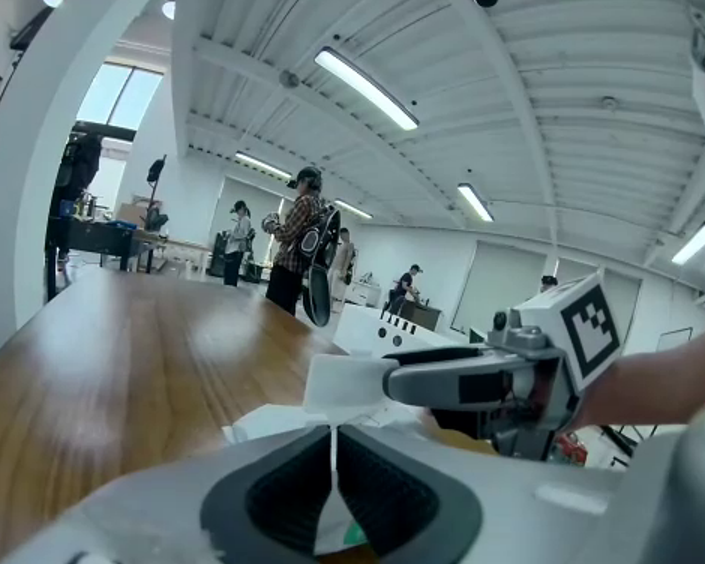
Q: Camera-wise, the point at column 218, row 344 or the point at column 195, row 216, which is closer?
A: The point at column 218, row 344.
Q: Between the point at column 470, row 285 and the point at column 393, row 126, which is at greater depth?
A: The point at column 470, row 285.
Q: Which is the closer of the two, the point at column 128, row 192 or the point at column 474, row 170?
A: The point at column 474, row 170.
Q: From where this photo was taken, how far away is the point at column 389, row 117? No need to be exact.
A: ~8 ft.
